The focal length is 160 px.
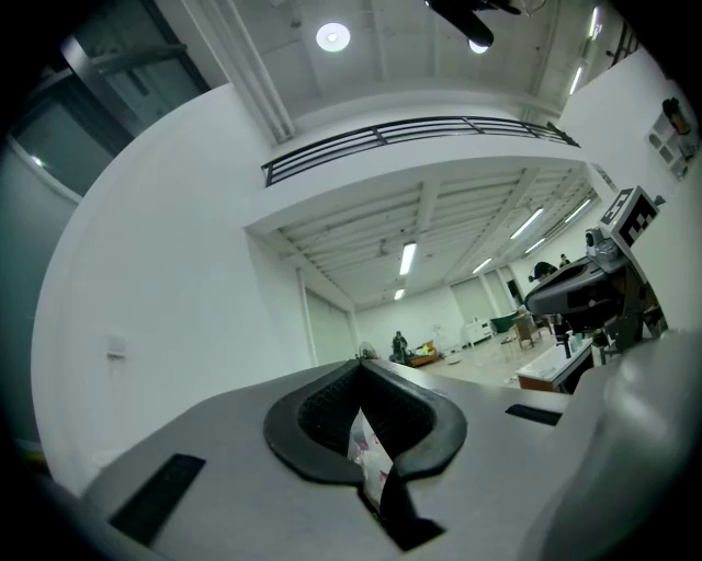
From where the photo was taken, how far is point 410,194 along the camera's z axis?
1.886m

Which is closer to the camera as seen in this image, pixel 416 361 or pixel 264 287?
pixel 264 287

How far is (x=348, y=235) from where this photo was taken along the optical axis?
240.9cm

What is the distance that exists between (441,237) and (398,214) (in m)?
1.392

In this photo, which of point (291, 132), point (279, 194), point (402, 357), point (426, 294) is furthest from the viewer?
point (426, 294)

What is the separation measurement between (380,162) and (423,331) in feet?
18.688

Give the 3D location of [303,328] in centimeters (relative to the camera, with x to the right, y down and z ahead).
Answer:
(-69.1, 65.2, 212.2)

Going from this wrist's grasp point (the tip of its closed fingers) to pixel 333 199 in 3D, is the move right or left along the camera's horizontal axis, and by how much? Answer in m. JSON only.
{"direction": "left", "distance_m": 0.202}

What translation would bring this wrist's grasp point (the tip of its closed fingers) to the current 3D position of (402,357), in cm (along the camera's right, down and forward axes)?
(155.5, 254.5, 499.0)

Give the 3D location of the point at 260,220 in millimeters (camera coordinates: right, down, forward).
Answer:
(-903, -566, 1417)

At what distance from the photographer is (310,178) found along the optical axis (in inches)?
56.28

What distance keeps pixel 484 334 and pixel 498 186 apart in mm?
5153

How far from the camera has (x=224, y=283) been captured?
3.396 ft

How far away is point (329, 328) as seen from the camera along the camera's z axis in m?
3.715

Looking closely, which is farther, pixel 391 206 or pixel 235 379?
pixel 391 206

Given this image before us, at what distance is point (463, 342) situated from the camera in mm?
5183

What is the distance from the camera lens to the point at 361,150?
1715 millimetres

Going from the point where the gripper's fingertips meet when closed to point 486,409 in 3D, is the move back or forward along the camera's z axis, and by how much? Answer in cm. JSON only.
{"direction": "back", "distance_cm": 6.7}

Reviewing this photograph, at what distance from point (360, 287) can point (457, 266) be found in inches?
122.39

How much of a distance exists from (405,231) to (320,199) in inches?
65.64

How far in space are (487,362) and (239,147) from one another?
19.893 feet

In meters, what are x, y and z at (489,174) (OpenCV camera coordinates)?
(1.856, -1.450, 1.678)

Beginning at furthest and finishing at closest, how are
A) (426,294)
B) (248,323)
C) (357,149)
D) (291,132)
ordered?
(426,294) > (291,132) > (357,149) > (248,323)

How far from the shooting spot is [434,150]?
1289mm

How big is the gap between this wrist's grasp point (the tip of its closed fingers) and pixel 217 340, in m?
1.185

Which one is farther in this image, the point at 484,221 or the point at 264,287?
the point at 484,221

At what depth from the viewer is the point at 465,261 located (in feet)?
13.729
